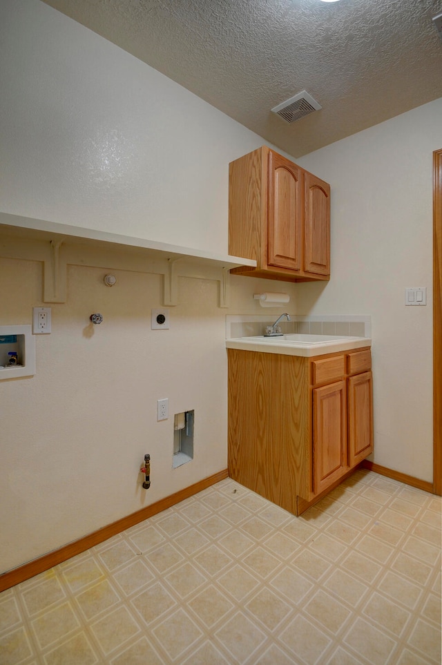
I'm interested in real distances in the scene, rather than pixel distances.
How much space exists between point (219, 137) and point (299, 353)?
1450 millimetres

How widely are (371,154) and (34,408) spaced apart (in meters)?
2.52

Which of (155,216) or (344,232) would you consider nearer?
(155,216)

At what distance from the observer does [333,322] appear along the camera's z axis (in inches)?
93.6

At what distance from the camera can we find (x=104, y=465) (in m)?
1.48

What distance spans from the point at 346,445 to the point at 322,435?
0.33 m

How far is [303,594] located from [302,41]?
2.40m

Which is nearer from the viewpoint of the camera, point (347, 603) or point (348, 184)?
point (347, 603)

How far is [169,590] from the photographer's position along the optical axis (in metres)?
1.21

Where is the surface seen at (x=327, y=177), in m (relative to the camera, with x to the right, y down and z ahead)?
(0.81, -1.19, 2.37)

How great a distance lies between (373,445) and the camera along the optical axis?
2146mm

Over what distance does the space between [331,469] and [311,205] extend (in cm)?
169

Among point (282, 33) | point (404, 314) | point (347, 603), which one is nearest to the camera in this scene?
point (347, 603)

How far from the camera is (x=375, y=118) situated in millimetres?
2020

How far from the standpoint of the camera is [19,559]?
124 centimetres

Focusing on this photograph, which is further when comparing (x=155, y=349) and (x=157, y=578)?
(x=155, y=349)

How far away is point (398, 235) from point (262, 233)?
95 centimetres

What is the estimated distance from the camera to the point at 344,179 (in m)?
2.27

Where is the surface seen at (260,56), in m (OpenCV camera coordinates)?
(0.20, -1.38, 1.54)

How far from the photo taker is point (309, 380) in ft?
5.13

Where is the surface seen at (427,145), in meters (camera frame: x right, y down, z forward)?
(1.26, -1.14, 1.88)

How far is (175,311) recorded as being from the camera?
175cm

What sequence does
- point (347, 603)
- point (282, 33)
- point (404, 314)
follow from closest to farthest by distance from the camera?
point (347, 603) < point (282, 33) < point (404, 314)
